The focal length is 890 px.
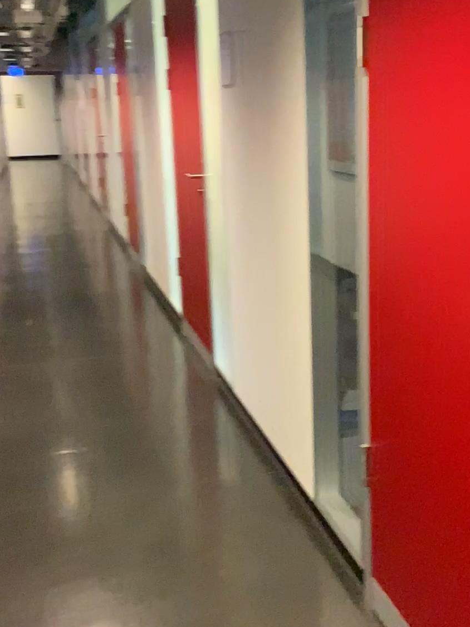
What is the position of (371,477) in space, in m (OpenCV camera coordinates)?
(0.38, 0.45, 2.45)

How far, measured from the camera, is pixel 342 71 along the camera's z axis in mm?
2627

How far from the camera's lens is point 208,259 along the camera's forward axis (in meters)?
4.37

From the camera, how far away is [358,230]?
2.64m

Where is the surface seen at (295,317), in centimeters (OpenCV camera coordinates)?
(21, 2, 302)

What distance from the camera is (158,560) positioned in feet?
9.42

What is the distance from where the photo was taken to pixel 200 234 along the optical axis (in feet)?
15.0

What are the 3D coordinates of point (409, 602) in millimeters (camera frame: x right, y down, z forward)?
(444, 736, 2267)

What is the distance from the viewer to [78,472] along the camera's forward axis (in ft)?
11.7

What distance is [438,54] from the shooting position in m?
1.80

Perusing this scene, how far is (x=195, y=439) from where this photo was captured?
3843mm

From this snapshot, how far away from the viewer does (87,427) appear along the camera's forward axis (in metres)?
4.06
